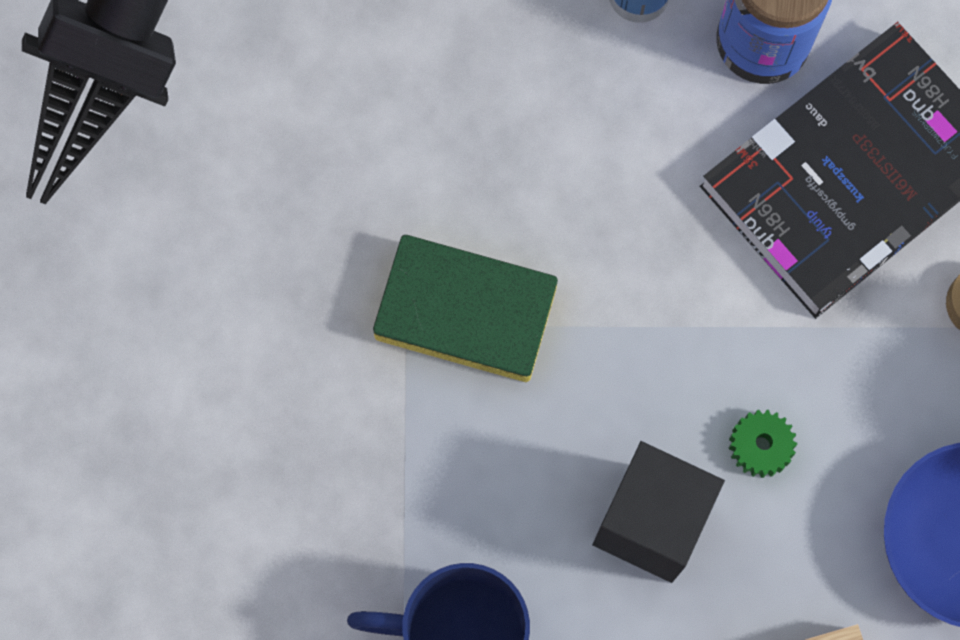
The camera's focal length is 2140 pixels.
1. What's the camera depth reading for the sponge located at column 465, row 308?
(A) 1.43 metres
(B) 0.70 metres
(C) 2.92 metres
A
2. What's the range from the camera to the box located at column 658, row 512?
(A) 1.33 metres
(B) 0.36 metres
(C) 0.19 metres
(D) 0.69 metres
A
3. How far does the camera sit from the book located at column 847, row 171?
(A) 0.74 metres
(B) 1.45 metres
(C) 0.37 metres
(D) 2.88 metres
B
